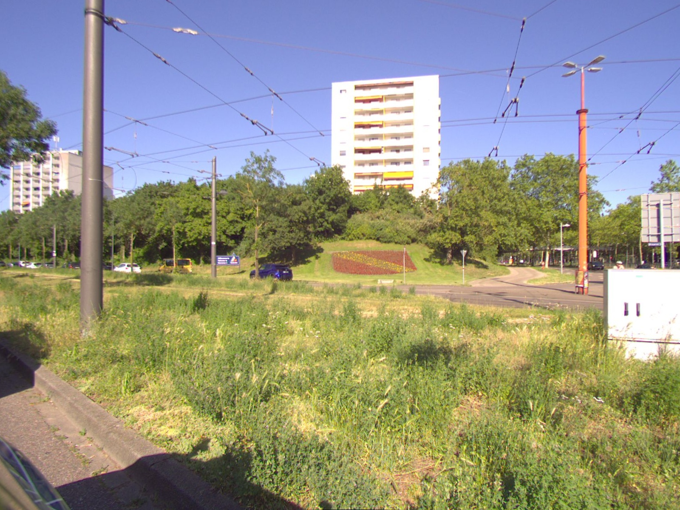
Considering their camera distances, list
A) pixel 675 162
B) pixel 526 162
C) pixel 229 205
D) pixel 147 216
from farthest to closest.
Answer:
pixel 526 162 > pixel 229 205 > pixel 675 162 > pixel 147 216

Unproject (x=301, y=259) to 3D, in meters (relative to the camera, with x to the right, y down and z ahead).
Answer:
(-4.48, 0.57, 49.76)

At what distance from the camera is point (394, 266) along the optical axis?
45751 mm

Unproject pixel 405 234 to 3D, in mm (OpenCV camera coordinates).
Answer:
(8261, -2485, 52851)

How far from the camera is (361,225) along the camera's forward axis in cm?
5470

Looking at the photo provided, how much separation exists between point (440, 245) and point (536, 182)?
3144cm

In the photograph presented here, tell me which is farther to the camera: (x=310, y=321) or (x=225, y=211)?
(x=225, y=211)

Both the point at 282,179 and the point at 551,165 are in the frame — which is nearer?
the point at 282,179

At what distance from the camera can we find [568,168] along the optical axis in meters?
67.8

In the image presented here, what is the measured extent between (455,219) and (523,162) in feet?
110

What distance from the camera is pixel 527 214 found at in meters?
70.7

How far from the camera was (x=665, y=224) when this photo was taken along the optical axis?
28.2 metres

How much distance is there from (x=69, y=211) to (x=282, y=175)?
39.4 metres

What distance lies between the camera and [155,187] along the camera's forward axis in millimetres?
64772

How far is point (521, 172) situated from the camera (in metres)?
72.7

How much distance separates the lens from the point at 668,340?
20.3 ft

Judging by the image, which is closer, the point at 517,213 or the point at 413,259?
the point at 413,259

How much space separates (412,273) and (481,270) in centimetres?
1007

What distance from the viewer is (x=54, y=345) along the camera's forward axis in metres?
6.55

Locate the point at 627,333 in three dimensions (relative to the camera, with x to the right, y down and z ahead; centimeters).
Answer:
(443, 118, 636)

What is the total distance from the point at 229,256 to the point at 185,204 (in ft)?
27.3

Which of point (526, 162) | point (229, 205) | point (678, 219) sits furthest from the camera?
point (526, 162)

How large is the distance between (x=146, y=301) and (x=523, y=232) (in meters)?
66.3
